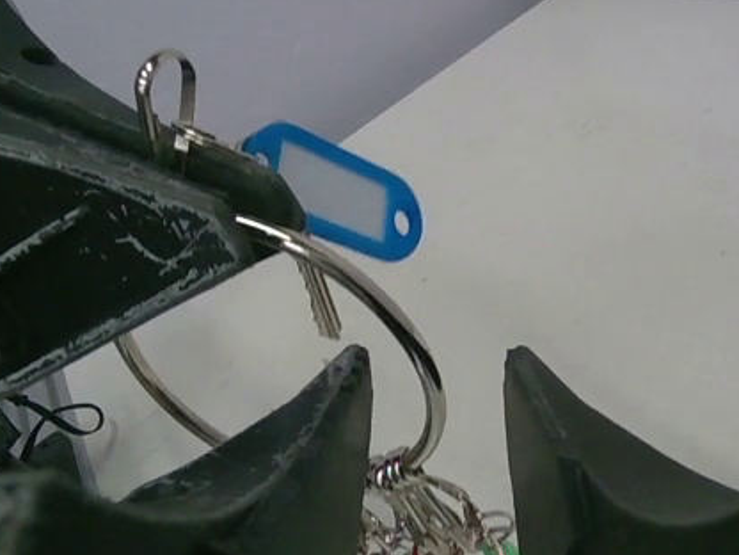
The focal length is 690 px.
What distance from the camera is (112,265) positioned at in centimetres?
13.5

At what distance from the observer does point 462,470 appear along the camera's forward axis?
37.4 cm

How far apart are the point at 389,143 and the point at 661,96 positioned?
274 mm

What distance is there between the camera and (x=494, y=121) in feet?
2.129

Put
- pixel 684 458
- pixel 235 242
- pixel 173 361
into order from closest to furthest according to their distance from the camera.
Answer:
pixel 235 242
pixel 684 458
pixel 173 361

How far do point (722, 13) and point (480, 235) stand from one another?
33.9cm

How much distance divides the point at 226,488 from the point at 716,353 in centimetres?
34.1

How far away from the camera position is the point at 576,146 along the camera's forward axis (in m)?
0.557

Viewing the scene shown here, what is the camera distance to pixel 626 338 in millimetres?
388

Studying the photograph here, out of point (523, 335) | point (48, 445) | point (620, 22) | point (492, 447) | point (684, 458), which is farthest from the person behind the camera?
point (620, 22)

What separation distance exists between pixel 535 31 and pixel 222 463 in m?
0.773

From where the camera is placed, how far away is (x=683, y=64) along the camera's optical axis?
22.78 inches

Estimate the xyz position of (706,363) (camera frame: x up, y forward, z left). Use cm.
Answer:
(-4.6, 35.0, -17.9)

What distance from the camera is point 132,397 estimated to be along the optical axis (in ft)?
1.887

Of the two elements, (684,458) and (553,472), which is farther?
(684,458)

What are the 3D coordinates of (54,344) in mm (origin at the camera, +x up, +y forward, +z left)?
(-14, 149, 64)

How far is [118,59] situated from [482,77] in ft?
1.197

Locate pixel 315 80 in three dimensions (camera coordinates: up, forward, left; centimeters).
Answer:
(22.1, 78.9, 5.9)

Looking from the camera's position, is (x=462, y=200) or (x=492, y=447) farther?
(x=462, y=200)

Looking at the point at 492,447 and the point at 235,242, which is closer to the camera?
the point at 235,242

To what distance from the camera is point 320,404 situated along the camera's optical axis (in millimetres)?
108

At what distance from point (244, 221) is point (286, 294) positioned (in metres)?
0.462

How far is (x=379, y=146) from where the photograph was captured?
71.8 cm
